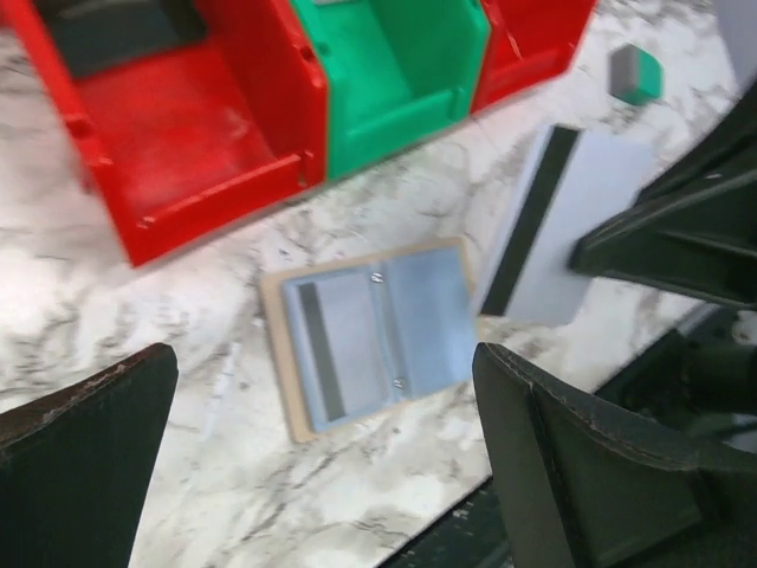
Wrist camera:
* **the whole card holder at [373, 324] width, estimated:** 0.100 meters
